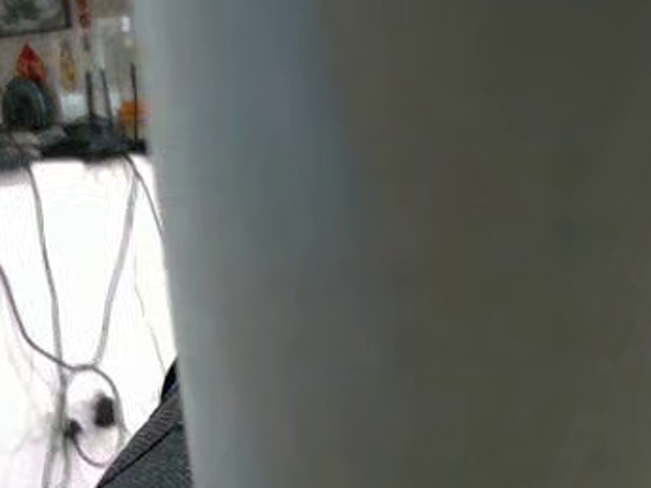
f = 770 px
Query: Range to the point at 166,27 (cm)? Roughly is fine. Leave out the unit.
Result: 5
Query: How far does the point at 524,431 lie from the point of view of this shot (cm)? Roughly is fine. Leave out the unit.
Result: 5
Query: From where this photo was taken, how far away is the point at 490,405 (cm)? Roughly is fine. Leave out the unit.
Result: 5
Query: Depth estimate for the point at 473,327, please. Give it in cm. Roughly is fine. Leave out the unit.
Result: 5
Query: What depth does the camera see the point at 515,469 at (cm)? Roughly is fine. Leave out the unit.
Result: 5
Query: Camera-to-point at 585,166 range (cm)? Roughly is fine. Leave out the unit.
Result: 5
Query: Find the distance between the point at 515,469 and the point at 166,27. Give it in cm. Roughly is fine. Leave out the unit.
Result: 4
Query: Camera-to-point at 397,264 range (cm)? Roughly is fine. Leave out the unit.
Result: 5
